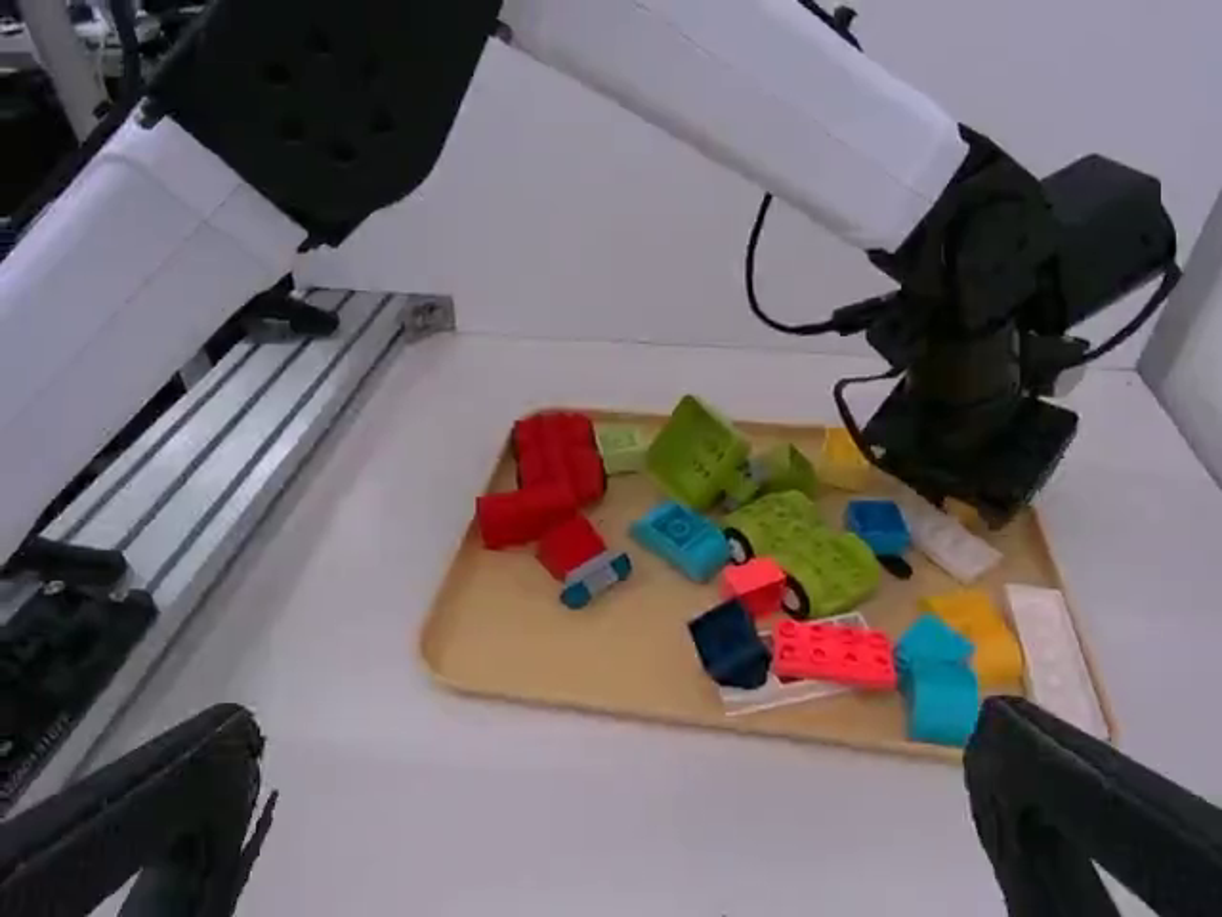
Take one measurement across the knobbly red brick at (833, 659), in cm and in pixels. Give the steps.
Real size ~ 3.3 cm
Endpoints: (831, 682), (838, 623)
Size in the image = sqrt((838 - 831)**2 + (682 - 623)**2) = 59 px
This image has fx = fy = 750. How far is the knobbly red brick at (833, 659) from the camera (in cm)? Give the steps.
Depth = focal length * real size / size in the image = 750 * 3.3 / 59 = 41.9 cm
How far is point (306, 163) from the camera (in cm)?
20.1
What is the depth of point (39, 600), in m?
0.41
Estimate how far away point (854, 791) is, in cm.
37.2
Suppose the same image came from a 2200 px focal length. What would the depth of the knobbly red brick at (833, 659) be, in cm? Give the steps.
Depth = focal length * real size / size in the image = 2200 * 3.3 / 59 = 123.1 cm
